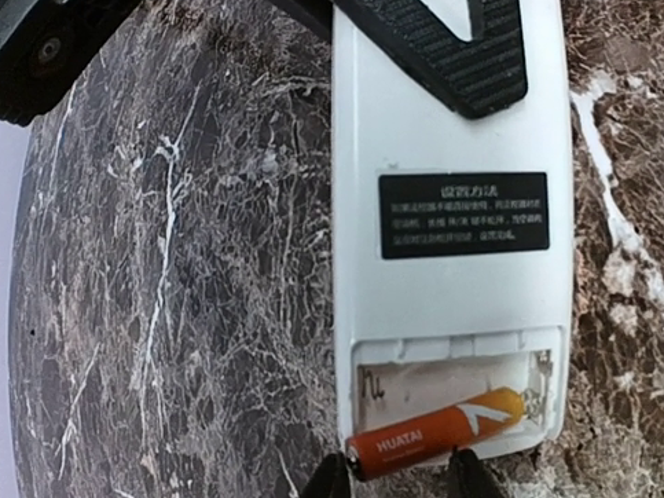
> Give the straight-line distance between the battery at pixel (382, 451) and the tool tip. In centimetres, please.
0.9 cm
